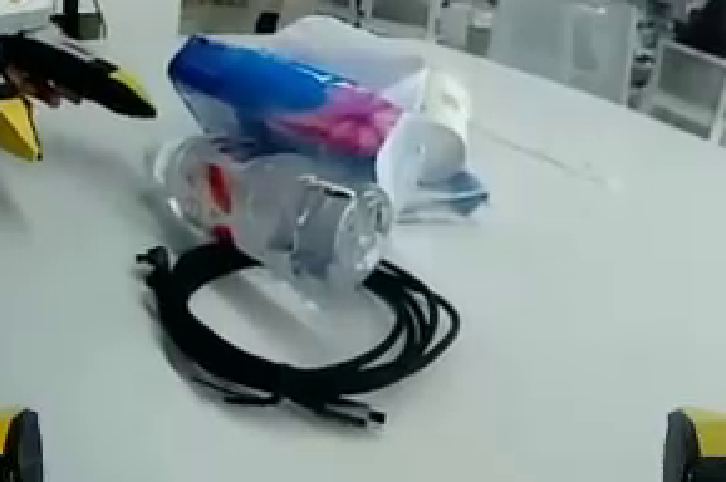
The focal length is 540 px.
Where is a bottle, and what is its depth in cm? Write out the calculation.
Position in the image: (312, 229)
Edge pixels: (249, 253), (289, 155)
Size in pixels = sqrt((289 - 249)**2 + (253 - 155)**2) = 106 px
Physical size ~ 5.3 cm
Depth = focal length * physical size / size in pixels = 540 * 5.3 / 106 = 27.0 cm
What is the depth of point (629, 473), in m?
0.179
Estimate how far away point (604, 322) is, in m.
0.284
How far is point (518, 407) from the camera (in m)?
0.215
